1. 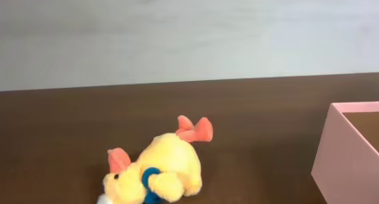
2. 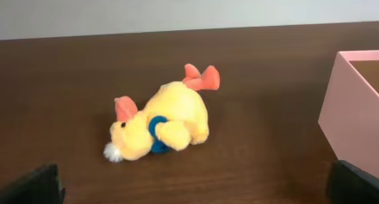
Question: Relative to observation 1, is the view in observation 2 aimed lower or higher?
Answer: Lower

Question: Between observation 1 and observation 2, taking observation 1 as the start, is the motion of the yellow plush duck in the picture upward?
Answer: Yes

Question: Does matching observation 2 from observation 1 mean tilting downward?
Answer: Yes

